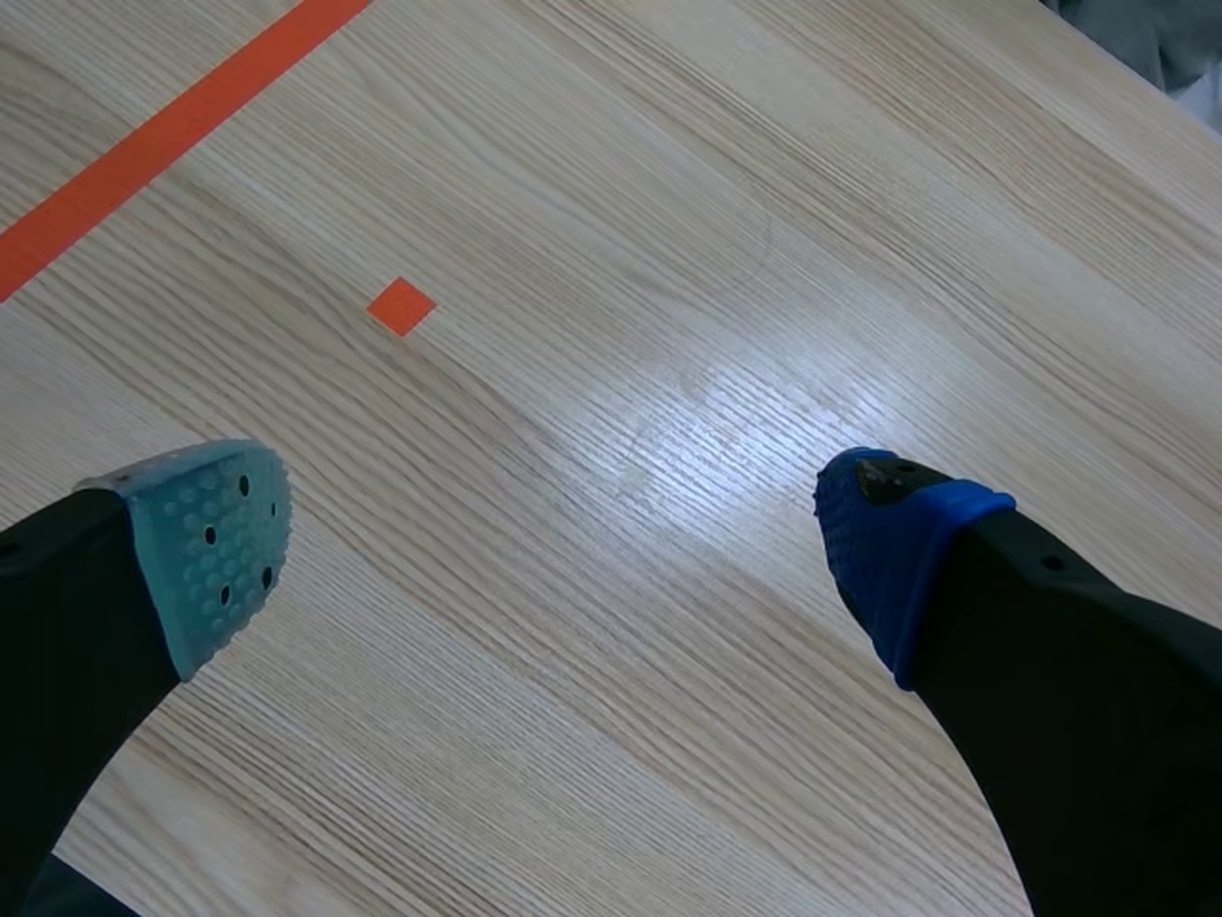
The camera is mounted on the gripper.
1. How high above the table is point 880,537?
19.4 cm
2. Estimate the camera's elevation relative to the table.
28.5 cm
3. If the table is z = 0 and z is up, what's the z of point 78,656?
19.6 cm
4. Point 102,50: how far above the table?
0.0 cm
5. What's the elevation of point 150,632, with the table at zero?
18.6 cm
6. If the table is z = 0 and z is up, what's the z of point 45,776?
19.6 cm
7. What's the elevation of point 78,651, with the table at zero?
19.6 cm
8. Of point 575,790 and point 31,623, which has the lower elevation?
point 575,790
